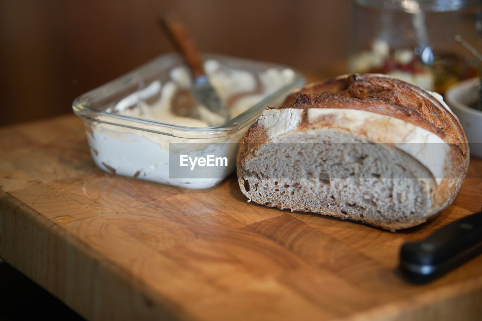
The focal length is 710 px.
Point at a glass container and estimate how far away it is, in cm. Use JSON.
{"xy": [168, 134], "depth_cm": 51.7}
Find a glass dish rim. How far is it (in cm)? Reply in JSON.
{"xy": [164, 127], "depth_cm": 51.3}
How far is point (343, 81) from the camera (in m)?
0.554
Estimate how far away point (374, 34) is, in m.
0.739
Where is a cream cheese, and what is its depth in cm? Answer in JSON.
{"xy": [156, 145], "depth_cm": 52.5}
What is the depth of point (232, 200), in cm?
52.3
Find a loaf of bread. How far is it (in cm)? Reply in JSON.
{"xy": [356, 153], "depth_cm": 47.4}
